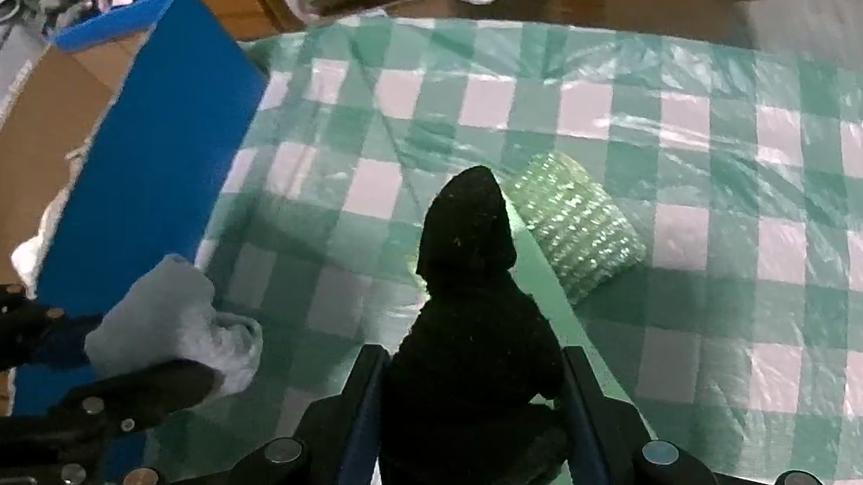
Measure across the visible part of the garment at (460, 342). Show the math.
True span ~ 3.7 cm
Edge pixels: (399, 348), (554, 335)
Span in pixels = sqrt((554 - 399)**2 + (348 - 335)**2) = 156 px
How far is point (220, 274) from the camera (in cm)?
26.8
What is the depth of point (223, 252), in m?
0.275
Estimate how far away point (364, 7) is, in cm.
70.4
